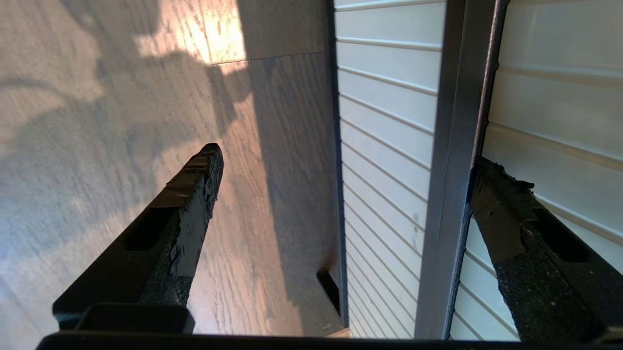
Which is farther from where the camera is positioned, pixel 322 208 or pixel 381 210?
pixel 322 208

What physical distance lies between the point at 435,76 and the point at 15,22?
0.333 metres

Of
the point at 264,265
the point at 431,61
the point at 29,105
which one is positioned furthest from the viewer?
the point at 264,265

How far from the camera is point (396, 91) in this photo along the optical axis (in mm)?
183

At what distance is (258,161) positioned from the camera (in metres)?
0.388

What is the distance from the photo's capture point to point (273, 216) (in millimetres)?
429

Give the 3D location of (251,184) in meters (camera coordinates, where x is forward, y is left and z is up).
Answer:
(0.396, 0.079, -0.010)

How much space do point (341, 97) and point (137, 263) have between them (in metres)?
0.216

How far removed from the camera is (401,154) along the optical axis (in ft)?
0.633

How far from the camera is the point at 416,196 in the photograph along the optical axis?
0.187 metres

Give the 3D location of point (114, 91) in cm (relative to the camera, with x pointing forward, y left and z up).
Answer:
(30.3, 19.4, 8.3)

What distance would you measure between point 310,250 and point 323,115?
0.208 m

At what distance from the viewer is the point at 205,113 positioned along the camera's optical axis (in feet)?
1.121

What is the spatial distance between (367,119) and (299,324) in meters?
0.431

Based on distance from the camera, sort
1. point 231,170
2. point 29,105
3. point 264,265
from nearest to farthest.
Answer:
point 29,105, point 231,170, point 264,265

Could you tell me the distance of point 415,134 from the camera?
6.85 inches

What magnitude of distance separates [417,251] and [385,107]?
0.306ft

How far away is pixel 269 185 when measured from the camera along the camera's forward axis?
16.01 inches

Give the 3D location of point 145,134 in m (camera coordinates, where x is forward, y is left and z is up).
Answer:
(0.328, 0.177, 0.045)

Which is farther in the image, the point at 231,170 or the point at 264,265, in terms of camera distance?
the point at 264,265

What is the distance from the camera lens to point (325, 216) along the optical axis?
18.16 inches

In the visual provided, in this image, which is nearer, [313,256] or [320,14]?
[320,14]

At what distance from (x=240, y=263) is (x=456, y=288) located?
334mm
